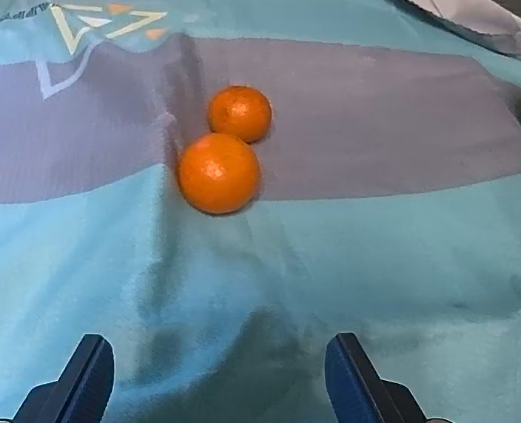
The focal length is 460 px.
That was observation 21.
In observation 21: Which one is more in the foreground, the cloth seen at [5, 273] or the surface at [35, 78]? cloth seen at [5, 273]
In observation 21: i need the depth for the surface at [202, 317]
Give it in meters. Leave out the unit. 0.185
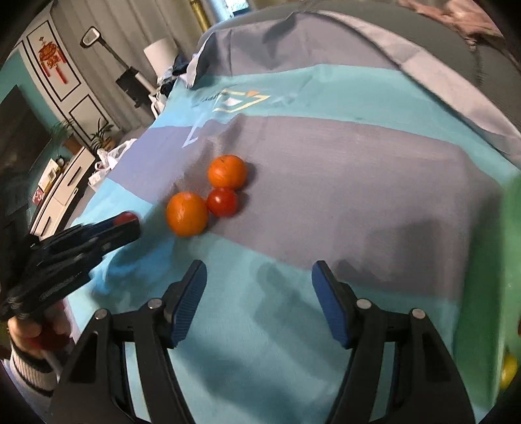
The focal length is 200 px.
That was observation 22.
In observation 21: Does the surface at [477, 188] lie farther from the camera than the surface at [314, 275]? Yes
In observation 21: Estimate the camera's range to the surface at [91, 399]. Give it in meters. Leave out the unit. 0.091
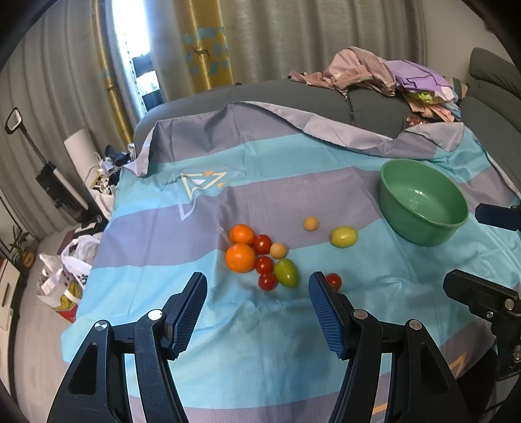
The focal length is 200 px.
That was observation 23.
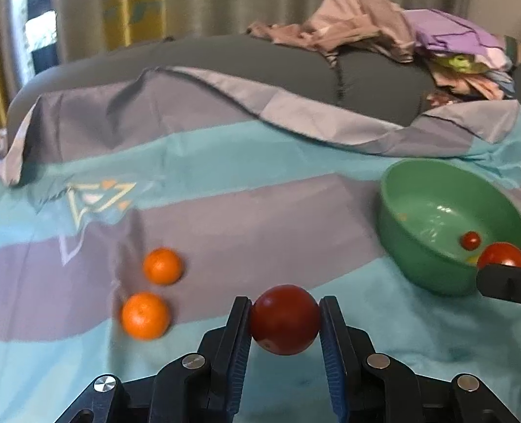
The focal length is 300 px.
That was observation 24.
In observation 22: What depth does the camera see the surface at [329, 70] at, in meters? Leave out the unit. 0.313
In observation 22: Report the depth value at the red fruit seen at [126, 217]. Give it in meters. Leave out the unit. 0.157
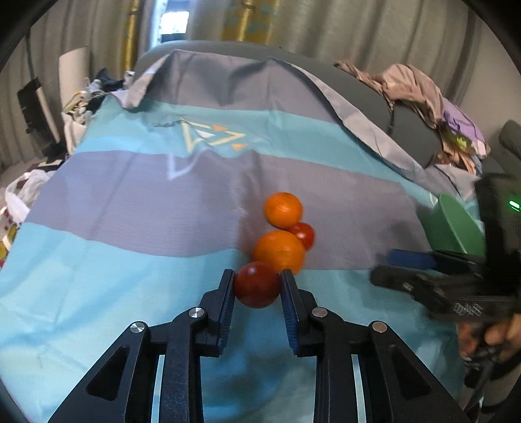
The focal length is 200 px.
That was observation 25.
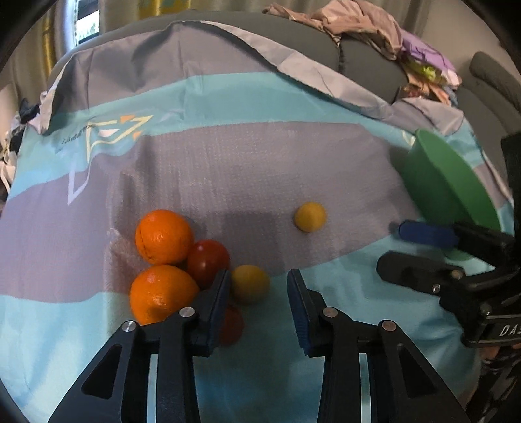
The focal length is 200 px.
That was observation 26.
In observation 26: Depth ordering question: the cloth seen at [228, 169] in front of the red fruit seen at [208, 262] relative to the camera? No
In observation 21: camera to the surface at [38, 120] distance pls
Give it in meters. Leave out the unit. 0.296
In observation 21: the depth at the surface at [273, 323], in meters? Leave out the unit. 0.183
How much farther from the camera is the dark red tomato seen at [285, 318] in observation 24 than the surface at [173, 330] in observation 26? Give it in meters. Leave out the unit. 0.040
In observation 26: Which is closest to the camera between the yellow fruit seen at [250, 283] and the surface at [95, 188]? yellow fruit seen at [250, 283]
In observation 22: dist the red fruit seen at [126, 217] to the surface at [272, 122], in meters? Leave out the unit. 0.200
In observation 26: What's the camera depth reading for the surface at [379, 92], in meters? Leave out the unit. 0.413
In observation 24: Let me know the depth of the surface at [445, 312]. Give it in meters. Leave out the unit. 0.263
